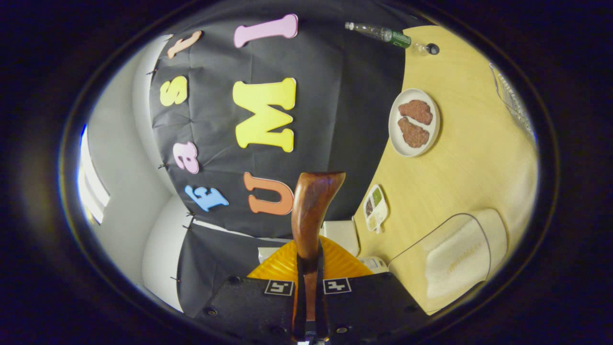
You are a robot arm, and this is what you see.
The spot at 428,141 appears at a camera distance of 25.4cm.
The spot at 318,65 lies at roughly 42.7cm from the camera.
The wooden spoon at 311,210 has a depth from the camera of 9.5cm.
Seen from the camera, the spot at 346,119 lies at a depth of 55.7cm.
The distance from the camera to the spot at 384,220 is 46.1cm.
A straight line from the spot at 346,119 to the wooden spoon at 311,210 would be 55.6cm long.
